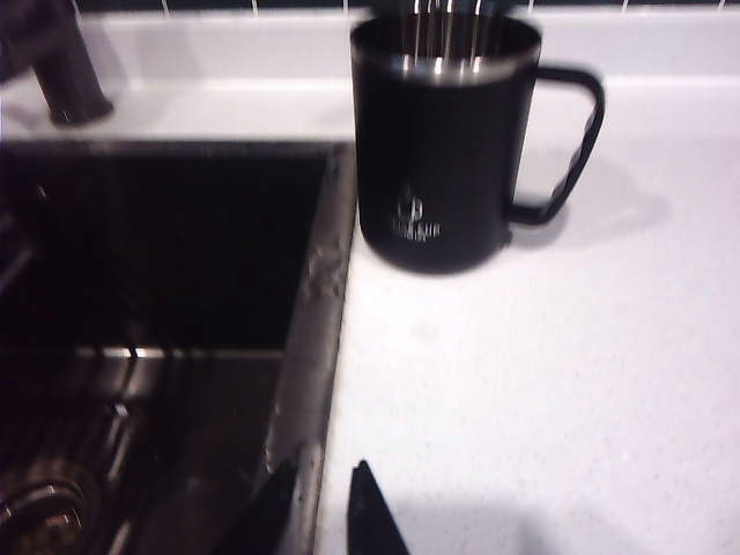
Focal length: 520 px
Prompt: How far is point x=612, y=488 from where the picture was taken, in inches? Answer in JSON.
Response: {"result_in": 7.5}

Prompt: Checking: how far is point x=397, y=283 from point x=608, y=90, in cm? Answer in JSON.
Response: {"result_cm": 30.2}

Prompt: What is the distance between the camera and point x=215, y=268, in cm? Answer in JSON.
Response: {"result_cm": 43.5}

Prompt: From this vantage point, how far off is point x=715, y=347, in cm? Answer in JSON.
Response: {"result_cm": 23.9}

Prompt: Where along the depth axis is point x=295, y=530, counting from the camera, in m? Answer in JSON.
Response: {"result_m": 0.181}

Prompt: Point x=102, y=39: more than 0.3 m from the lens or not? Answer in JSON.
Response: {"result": true}

